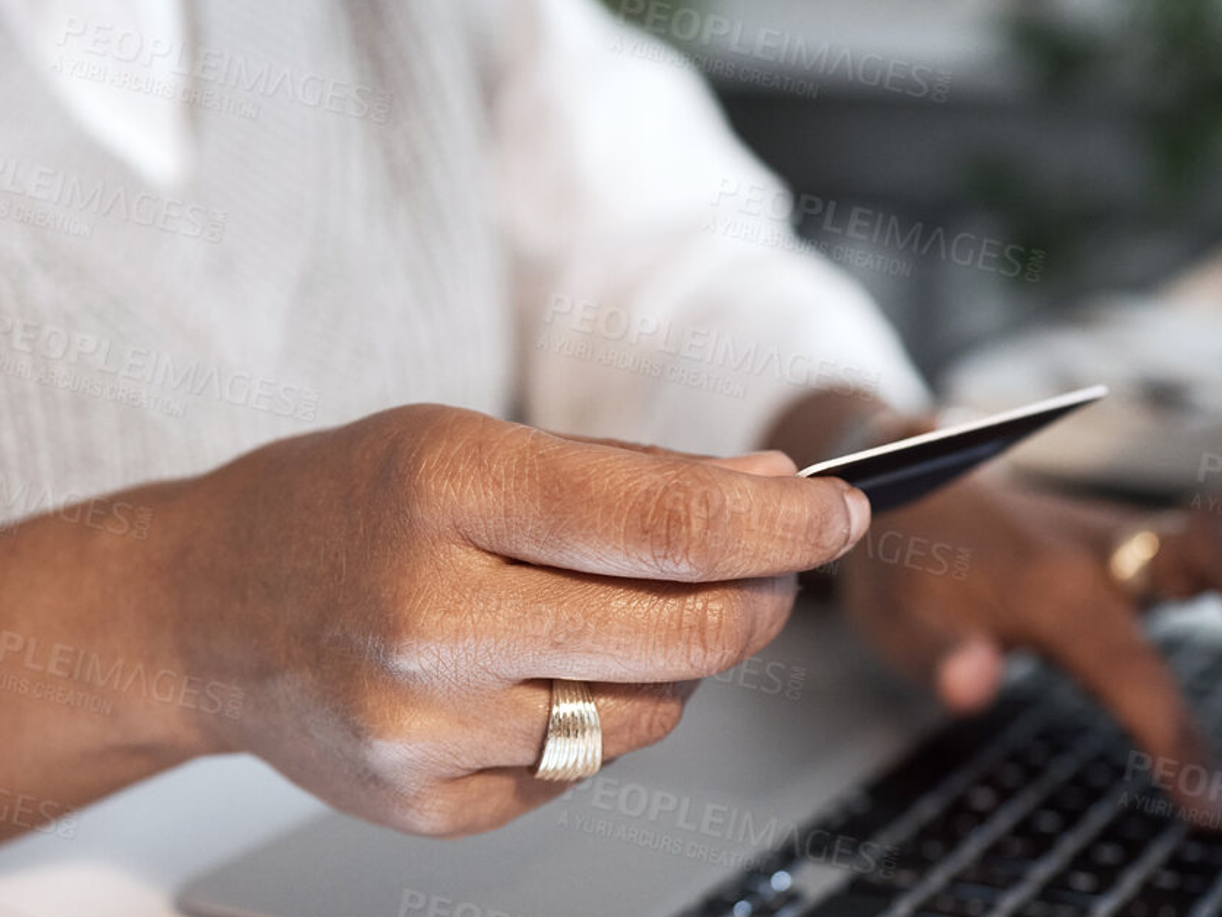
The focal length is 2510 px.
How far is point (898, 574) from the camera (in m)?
0.778
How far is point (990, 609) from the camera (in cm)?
75.6
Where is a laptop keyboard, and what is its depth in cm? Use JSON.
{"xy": [1064, 850], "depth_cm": 61.4}
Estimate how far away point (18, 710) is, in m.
0.567
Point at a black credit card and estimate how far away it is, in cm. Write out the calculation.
Position in the image: (943, 452)
Edges: (801, 476), (1105, 394)
Size in the image = √((1105 - 801)² + (476 - 394)²) = 315 px
Real size ≈ 6.2 cm
Depth = focal length · real size / size in the image = 2510 · 6.2 / 315 = 49.4 cm
